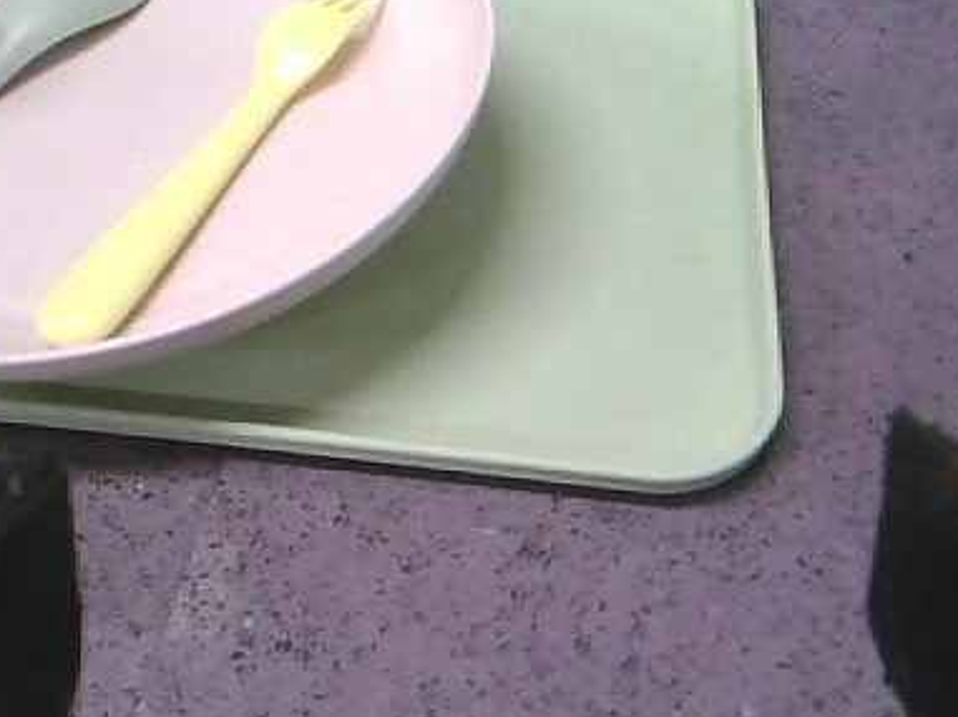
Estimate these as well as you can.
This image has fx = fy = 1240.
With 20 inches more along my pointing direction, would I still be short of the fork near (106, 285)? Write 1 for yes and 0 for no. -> 0
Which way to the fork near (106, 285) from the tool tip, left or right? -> Left
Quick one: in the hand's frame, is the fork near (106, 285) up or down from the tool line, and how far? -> Down 8 centimeters
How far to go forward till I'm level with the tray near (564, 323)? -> 23 centimeters
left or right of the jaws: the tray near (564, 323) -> Right
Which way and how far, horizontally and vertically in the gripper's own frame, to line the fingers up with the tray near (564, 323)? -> Right 3 centimeters, down 9 centimeters
